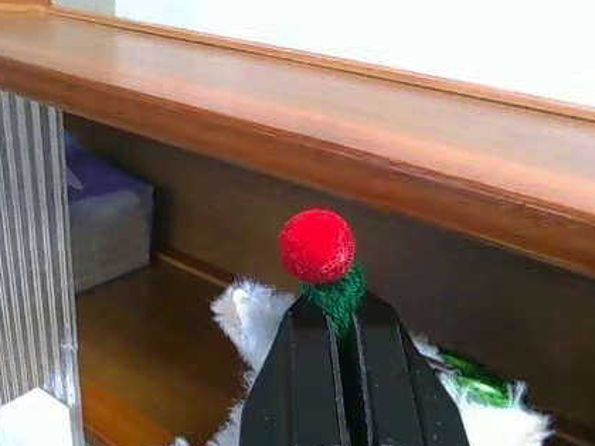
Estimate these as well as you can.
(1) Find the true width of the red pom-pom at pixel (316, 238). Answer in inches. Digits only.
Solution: 0.5
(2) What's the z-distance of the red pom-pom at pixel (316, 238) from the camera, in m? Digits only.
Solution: 0.103
